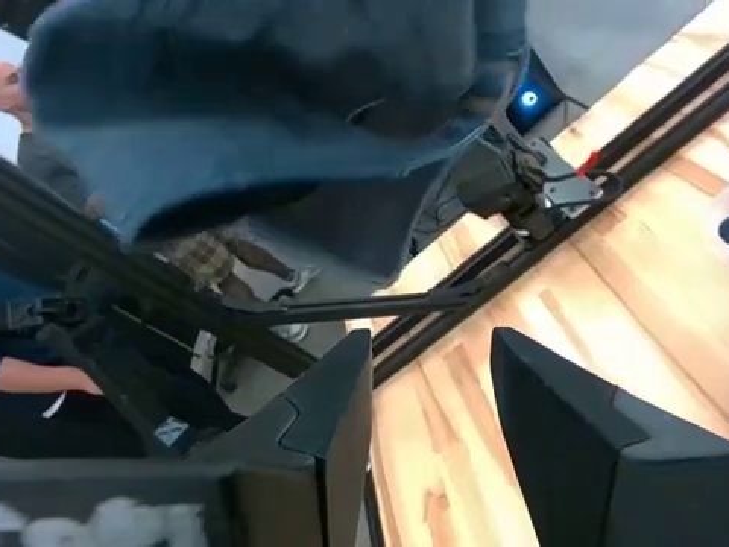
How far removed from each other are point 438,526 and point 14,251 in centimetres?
306.7

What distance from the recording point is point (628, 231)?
561 millimetres

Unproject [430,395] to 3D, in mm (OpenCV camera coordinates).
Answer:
(87, 160, 646)

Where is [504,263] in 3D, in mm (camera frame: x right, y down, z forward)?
(189, -13, 653)

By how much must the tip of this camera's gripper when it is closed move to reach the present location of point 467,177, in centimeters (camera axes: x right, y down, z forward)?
(10.1, -12.9, 45.5)

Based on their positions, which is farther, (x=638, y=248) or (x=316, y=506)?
(x=638, y=248)

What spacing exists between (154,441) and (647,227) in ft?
2.288

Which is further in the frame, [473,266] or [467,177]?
[473,266]

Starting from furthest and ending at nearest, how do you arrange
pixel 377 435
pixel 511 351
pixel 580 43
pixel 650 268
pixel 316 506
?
pixel 580 43
pixel 377 435
pixel 650 268
pixel 511 351
pixel 316 506

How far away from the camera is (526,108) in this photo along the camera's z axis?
84.01 inches

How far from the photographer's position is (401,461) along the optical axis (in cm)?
62.0

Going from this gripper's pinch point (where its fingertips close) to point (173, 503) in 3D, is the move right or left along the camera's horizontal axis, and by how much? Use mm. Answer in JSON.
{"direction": "left", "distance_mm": 31}

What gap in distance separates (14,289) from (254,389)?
4.152 feet

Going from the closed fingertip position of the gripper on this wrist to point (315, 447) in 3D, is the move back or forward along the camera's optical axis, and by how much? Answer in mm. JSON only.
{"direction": "back", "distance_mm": 48}

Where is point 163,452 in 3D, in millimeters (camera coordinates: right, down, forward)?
(-276, 246, 698)

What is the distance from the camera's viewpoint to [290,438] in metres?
0.062

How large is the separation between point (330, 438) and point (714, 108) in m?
0.673

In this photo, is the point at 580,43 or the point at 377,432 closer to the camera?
the point at 377,432

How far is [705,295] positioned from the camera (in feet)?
1.499

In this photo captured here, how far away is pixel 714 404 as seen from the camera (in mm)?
403

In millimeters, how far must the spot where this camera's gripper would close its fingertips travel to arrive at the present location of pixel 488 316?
561

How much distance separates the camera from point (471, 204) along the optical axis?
587 mm

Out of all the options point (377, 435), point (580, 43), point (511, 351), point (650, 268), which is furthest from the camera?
point (580, 43)

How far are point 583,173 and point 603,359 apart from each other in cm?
24.7

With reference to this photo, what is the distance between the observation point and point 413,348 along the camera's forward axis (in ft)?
2.296

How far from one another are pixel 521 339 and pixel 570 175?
1.922ft

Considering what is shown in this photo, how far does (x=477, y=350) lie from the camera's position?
63.0 cm
